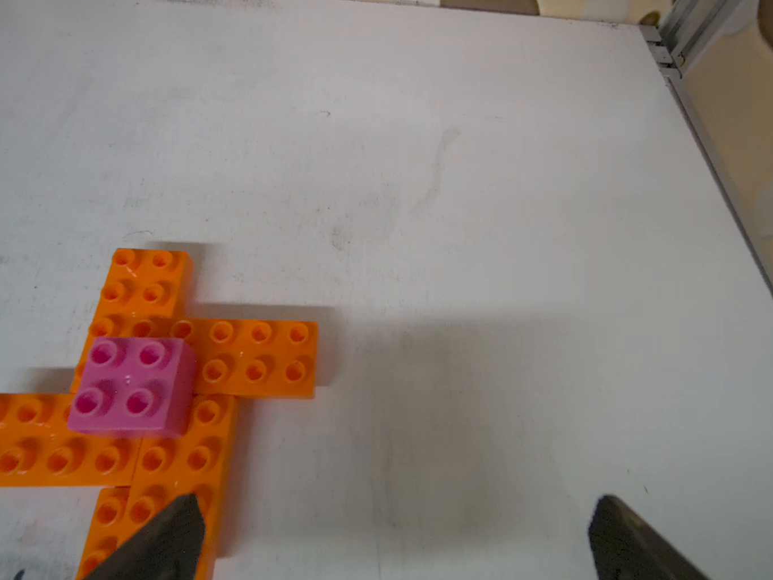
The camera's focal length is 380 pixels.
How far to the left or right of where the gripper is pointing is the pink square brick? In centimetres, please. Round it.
left by 10 centimetres
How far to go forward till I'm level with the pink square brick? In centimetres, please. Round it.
5 centimetres
